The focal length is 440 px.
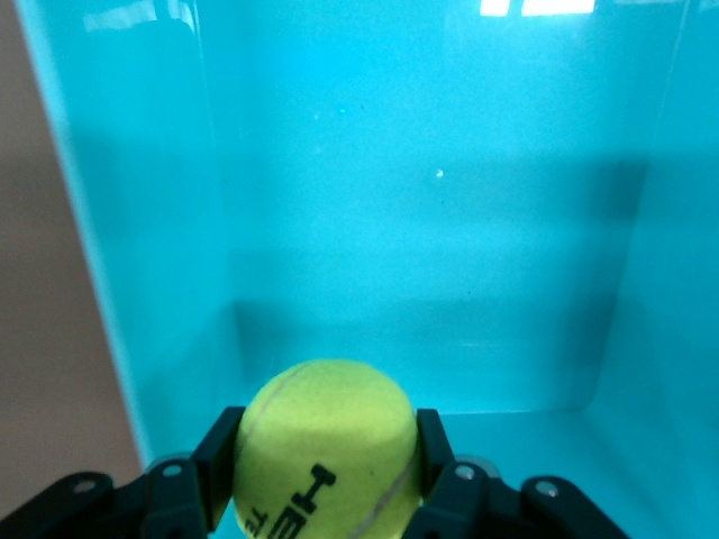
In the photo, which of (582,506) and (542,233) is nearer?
(582,506)

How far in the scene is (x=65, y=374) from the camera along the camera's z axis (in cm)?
27.7

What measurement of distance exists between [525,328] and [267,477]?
20.3cm

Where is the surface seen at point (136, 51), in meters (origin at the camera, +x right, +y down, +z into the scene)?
(-0.081, -0.079, 0.154)

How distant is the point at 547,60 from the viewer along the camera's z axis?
0.22 metres

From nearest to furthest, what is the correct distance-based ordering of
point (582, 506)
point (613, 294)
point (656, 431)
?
point (582, 506) < point (656, 431) < point (613, 294)

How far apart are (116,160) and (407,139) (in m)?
0.14

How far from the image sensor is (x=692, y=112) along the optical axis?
202 mm

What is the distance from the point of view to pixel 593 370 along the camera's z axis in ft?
0.93

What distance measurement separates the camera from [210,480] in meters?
0.12

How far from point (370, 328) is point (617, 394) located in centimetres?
15.5

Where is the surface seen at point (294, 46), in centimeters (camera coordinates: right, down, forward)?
(-3.3, -10.9, 21.0)

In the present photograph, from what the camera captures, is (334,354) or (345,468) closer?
(345,468)

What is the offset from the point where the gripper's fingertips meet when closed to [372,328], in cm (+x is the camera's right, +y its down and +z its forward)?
(1.7, -2.4, 10.9)

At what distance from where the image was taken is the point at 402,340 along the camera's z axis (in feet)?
0.91

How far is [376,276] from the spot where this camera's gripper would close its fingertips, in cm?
11.3

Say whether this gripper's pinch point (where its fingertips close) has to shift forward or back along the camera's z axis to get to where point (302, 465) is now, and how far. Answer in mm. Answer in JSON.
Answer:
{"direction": "back", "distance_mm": 40}

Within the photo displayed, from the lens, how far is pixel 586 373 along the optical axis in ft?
0.94

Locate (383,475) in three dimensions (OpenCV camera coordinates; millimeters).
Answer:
(6, 59, 125)

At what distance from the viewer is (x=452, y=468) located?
11.4 centimetres

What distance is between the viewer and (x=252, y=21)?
0.20 metres

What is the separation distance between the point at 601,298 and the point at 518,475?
0.12 metres

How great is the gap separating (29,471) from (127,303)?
254mm

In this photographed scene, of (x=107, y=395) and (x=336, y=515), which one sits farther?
(x=107, y=395)

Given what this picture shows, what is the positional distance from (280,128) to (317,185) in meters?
0.04

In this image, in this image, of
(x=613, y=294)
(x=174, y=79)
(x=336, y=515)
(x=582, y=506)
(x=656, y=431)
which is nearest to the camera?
(x=582, y=506)

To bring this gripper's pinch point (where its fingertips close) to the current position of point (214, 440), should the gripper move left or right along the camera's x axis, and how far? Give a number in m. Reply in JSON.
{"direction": "left", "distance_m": 0.034}
